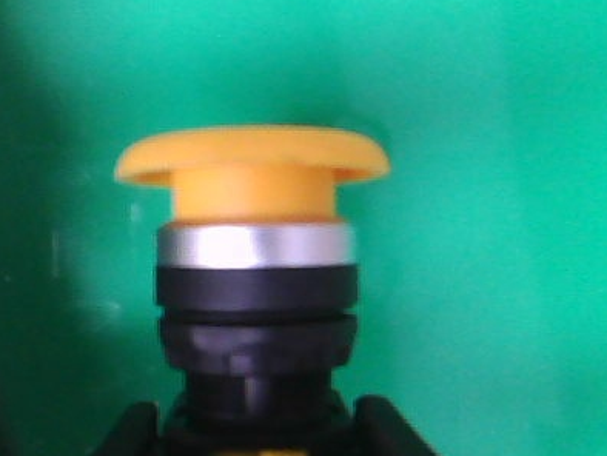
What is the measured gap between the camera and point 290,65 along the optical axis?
15.9cm

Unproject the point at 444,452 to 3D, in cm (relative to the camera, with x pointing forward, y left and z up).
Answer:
(16.9, -3.1, -4.9)

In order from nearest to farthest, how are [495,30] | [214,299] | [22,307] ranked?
[214,299] < [22,307] < [495,30]

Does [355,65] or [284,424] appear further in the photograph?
[355,65]

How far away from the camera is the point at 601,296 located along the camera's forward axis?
17.7 cm

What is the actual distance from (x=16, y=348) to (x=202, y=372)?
0.069 metres

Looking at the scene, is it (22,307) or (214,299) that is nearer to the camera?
(214,299)

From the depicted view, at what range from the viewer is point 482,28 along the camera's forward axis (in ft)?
0.551

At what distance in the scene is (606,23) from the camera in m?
0.175

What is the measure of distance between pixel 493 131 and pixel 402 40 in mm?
28

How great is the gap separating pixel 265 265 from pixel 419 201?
0.079 meters

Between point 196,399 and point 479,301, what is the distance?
0.090 m

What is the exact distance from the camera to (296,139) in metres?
0.096

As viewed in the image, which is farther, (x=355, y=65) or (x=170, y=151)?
(x=355, y=65)

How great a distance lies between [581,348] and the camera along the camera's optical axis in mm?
176

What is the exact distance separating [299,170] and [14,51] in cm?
7.8

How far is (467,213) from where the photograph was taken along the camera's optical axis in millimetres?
169

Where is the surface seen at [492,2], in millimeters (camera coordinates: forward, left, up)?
(168, -40, 48)

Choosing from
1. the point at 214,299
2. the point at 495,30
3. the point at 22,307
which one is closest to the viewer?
the point at 214,299

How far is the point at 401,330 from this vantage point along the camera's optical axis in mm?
166

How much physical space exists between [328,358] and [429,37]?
92 millimetres

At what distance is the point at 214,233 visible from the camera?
94 mm

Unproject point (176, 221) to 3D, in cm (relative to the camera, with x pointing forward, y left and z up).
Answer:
(10.2, 1.7, 0.1)
